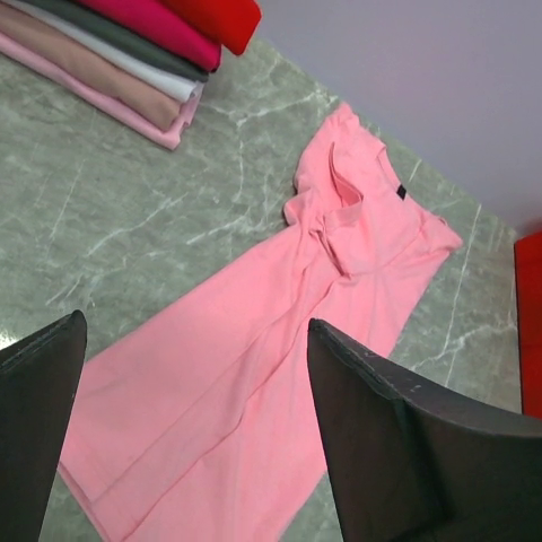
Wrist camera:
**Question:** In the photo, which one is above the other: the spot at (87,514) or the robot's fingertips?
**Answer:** the robot's fingertips

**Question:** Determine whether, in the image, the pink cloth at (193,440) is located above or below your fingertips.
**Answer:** below

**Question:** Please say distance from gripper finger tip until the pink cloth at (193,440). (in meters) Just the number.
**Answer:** 0.274

